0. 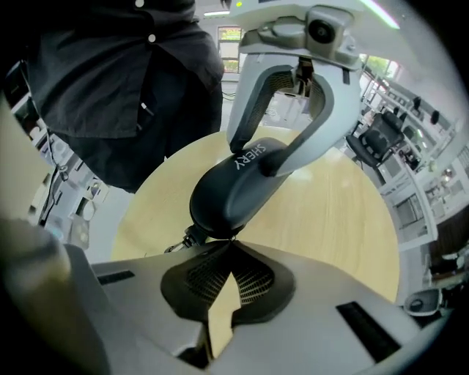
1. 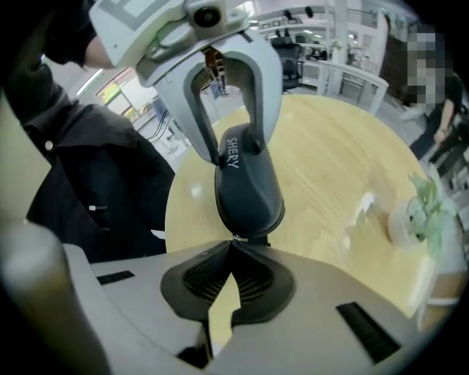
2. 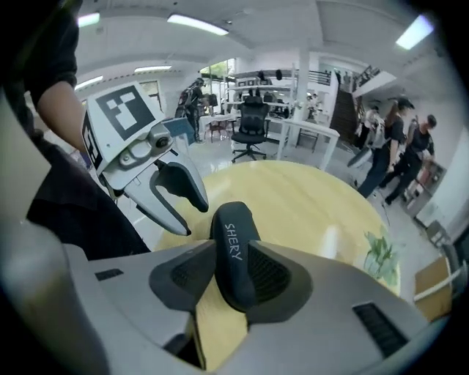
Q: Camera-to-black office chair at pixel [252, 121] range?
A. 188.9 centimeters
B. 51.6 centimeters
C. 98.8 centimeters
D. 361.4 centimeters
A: A.
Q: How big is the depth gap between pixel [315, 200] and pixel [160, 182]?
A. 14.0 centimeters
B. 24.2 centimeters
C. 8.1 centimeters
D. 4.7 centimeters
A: C.
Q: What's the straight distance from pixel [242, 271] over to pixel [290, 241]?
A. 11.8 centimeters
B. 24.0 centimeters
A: A.
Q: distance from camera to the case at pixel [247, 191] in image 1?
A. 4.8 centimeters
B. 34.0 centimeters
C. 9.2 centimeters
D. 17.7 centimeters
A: C.
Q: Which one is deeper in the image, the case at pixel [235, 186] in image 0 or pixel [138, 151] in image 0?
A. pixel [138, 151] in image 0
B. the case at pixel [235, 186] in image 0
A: A.
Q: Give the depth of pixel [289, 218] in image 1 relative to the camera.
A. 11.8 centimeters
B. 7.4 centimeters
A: A.
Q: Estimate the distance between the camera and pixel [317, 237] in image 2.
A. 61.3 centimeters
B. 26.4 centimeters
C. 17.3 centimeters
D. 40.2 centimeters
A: C.
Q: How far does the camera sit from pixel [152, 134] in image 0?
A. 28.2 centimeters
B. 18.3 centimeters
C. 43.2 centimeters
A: B.
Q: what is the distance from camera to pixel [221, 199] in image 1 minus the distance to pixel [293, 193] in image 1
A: -3.0 centimeters
